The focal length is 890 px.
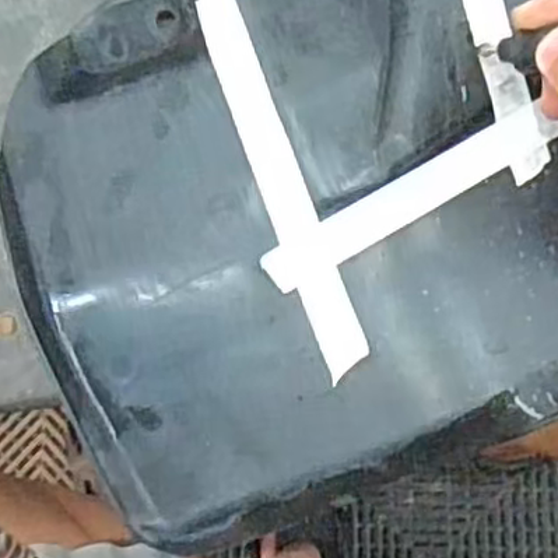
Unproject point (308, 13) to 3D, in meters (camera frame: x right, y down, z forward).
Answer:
(0.013, -0.116, 0.385)

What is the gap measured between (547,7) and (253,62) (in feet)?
0.400

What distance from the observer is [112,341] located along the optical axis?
365 mm

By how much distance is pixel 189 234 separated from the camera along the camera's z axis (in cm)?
37.5

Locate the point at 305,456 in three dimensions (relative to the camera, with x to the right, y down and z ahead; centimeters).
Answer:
(1.1, 7.3, 36.8)

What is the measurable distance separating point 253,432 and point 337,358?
0.046m

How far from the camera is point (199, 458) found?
36.4cm

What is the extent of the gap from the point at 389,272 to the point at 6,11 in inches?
8.93

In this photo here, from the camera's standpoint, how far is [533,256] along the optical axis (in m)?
0.384

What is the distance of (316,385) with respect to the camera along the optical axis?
1.214ft

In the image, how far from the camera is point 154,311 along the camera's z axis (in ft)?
1.210

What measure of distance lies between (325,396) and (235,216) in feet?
0.277

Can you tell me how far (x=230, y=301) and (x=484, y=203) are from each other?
0.388ft

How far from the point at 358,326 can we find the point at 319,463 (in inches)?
2.31

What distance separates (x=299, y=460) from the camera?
36.7cm

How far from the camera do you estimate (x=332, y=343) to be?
0.372 metres

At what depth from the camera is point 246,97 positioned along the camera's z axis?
1.252 feet

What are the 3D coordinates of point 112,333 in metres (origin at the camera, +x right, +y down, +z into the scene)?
(-0.068, 0.022, 0.366)
